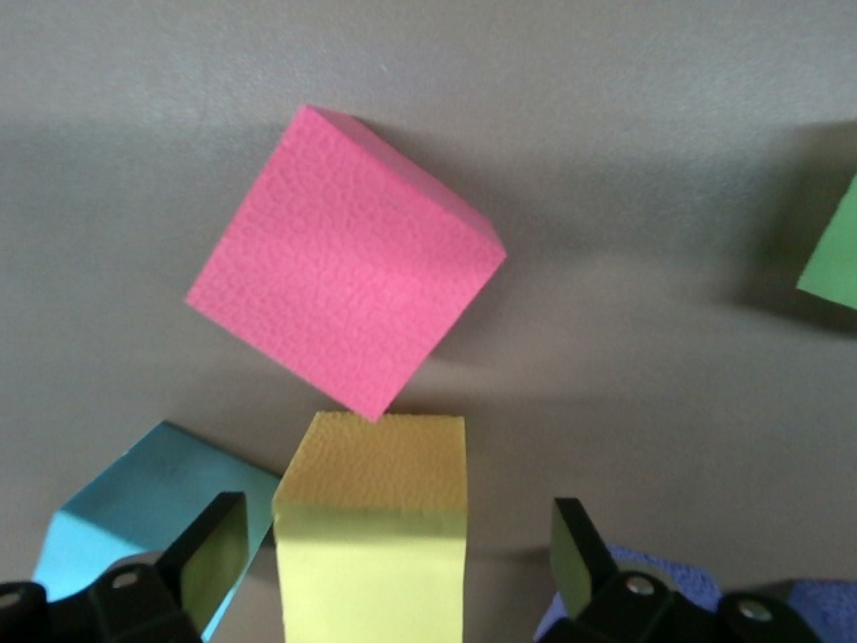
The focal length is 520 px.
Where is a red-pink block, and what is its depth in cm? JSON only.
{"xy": [342, 253], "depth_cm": 12.8}
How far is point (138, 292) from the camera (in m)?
0.20
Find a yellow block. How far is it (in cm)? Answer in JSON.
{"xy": [375, 515], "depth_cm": 15.4}
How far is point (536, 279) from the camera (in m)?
0.19
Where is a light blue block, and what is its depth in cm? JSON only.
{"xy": [133, 504], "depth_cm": 17.9}
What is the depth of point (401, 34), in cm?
16.5
